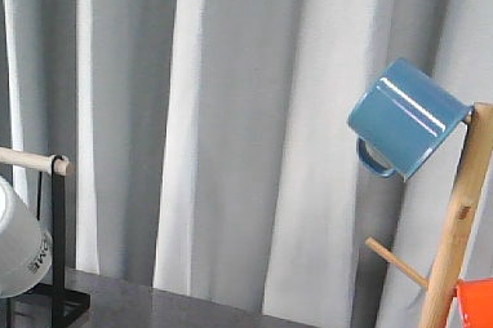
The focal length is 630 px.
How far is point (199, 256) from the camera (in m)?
0.74
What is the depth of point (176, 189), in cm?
70.8
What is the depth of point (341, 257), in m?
0.69
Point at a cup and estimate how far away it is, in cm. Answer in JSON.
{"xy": [405, 115], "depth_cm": 47.2}
